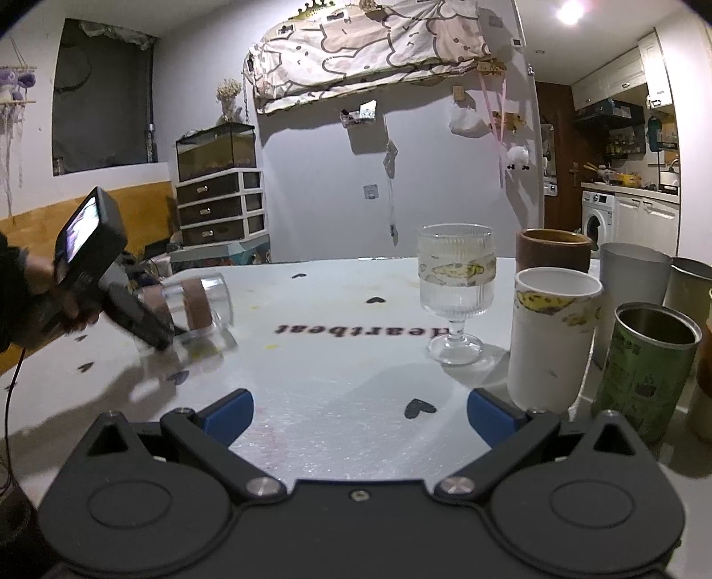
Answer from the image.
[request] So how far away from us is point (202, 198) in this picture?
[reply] About 116.2 cm.
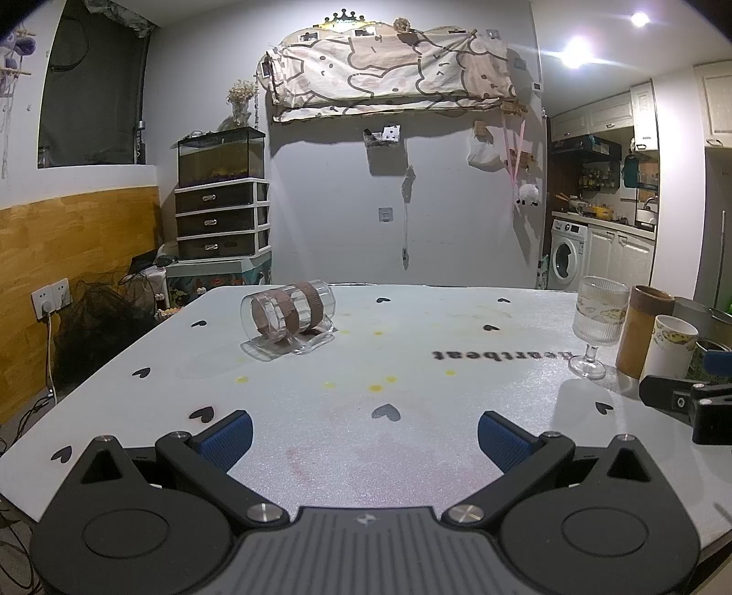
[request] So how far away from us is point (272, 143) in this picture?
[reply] About 118.4 cm.
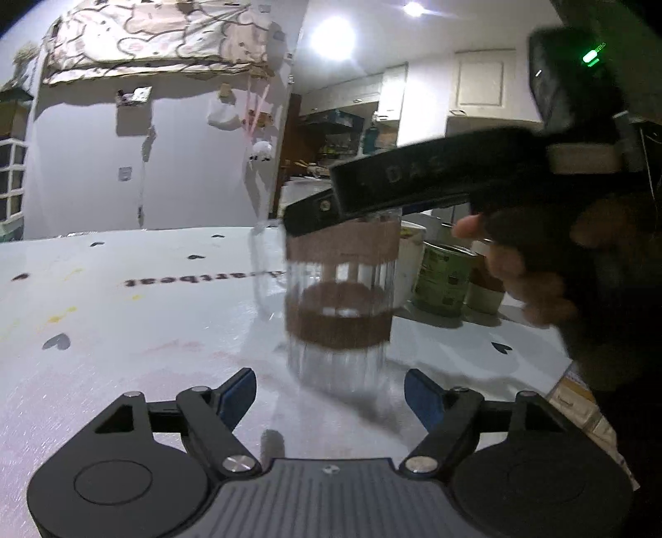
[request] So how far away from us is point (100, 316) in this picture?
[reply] About 23.3 cm.
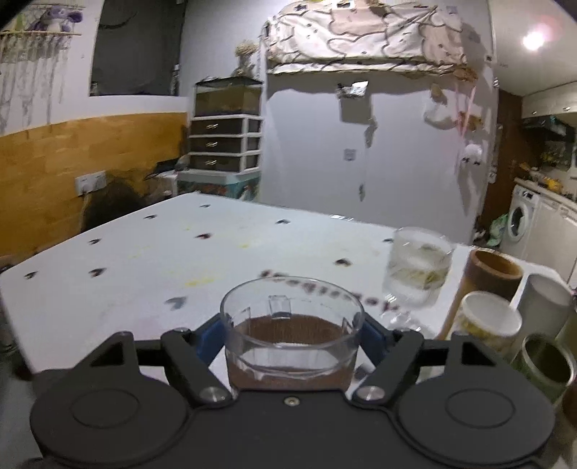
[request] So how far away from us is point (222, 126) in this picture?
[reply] About 114.7 cm.
